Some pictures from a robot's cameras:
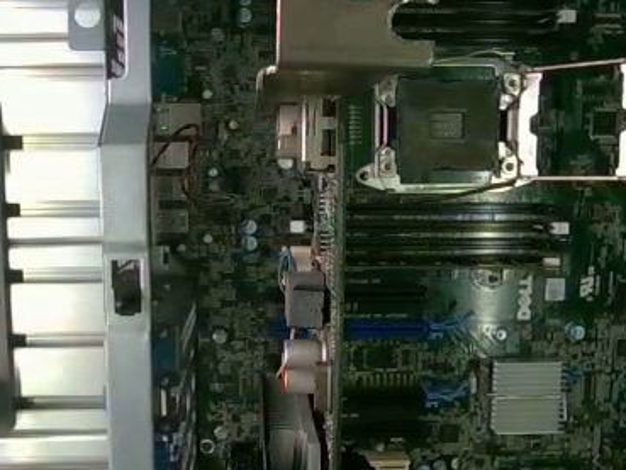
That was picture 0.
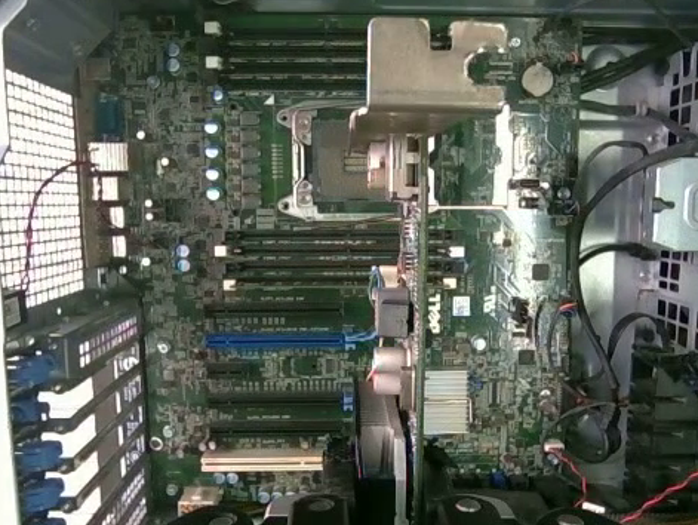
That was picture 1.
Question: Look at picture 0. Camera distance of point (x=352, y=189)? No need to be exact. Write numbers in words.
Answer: Three hundred eighty-four millimetres

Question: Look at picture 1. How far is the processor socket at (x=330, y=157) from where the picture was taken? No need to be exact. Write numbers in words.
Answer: Three hundred seventy-four millimetres

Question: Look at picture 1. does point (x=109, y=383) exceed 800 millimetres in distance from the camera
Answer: No

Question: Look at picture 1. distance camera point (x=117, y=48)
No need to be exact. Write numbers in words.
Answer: Three hundred sixty-eight millimetres

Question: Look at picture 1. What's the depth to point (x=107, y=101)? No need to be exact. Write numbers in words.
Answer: Three hundred sixty-five millimetres

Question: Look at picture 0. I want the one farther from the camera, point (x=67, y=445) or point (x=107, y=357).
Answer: Point (x=67, y=445)

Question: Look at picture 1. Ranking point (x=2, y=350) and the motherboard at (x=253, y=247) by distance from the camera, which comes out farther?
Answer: The motherboard at (x=253, y=247)

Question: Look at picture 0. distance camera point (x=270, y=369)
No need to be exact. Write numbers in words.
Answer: Three hundred eighty-eight millimetres

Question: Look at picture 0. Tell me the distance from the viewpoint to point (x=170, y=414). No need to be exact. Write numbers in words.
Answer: Two hundred seventy-five millimetres

